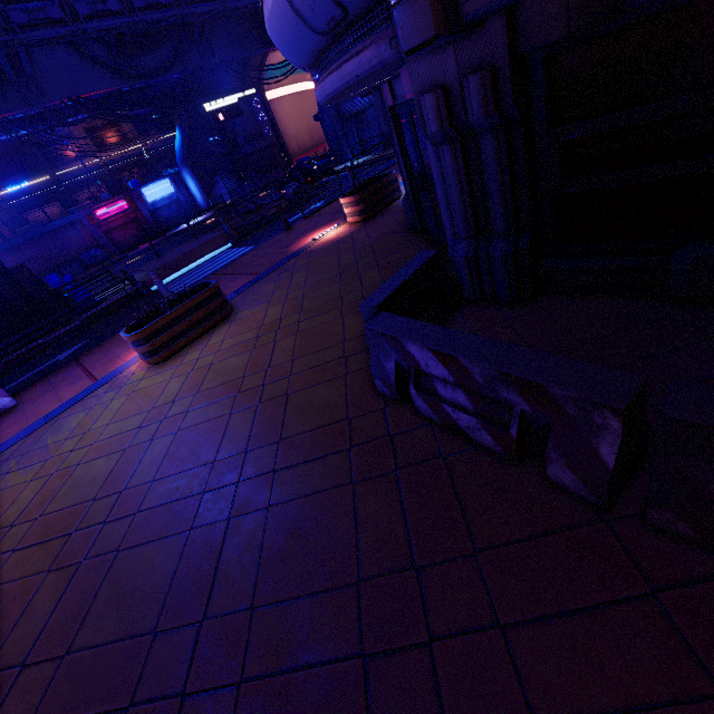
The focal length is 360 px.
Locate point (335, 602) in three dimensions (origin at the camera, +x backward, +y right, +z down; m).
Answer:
(-2.60, -0.16, 1.79)

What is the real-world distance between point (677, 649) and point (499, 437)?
1459 millimetres

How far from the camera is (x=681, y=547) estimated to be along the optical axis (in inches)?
85.1

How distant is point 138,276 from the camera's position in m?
19.1

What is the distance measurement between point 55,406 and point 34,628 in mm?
5955

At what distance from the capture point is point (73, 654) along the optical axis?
9.86 ft

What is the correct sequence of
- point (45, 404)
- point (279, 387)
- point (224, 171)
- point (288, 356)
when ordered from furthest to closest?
point (224, 171) → point (45, 404) → point (288, 356) → point (279, 387)

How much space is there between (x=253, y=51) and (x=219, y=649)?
3163 centimetres

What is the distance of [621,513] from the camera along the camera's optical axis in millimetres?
2412

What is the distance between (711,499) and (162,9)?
1011 inches

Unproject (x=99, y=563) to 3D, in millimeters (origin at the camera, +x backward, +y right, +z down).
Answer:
(-3709, -2672, 2150)

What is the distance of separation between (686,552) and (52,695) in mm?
4635

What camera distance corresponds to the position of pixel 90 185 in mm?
39438

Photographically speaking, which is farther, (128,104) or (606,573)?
(128,104)

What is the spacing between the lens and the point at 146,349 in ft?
24.2

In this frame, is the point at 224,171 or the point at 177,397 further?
the point at 224,171

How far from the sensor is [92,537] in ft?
13.4

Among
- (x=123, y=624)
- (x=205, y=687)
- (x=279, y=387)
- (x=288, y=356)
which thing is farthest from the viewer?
(x=288, y=356)

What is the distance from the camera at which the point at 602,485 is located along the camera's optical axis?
2326 mm

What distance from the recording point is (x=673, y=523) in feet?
7.11

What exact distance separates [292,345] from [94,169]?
4693 cm

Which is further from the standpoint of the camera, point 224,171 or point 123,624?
point 224,171

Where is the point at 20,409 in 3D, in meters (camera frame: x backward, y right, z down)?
(-8.50, -8.01, 1.26)
